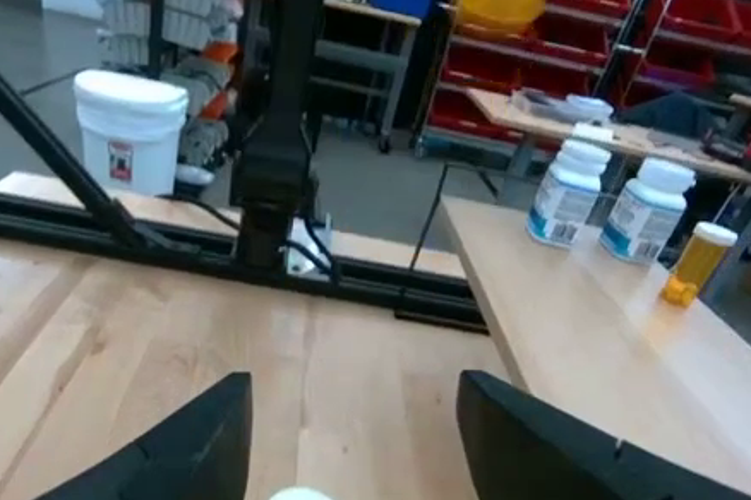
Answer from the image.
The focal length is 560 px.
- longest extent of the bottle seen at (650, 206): 86mm
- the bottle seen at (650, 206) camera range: 459mm
